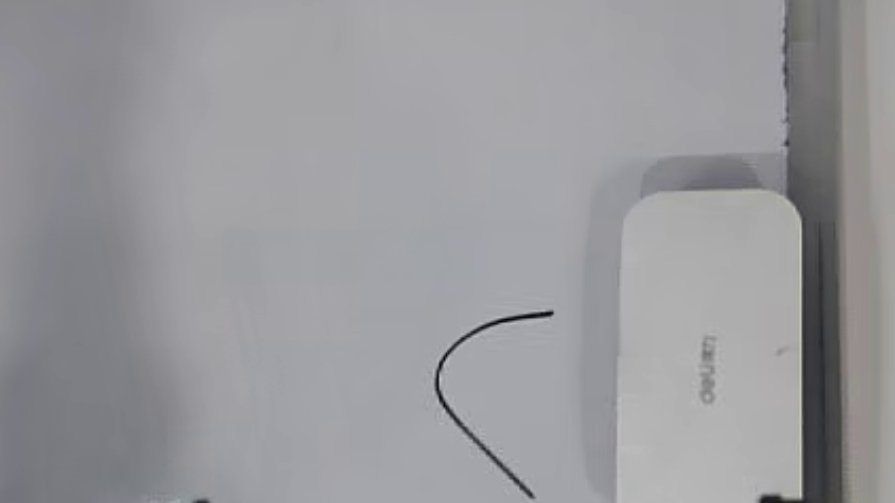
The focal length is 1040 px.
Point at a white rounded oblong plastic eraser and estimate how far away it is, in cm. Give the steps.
Position in the image: (709, 332)
Opposite edges: (618, 379), (800, 379)
Apparent size = 800 - 618 = 182 px
Physical size ≈ 6.1 cm
Distance = focal length * physical size / apparent size = 1040 * 6.1 / 182 = 34.9 cm
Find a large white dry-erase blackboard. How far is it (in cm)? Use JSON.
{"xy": [168, 198], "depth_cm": 44.8}
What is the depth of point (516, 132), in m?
0.412
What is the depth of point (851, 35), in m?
0.390
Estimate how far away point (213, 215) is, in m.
0.442
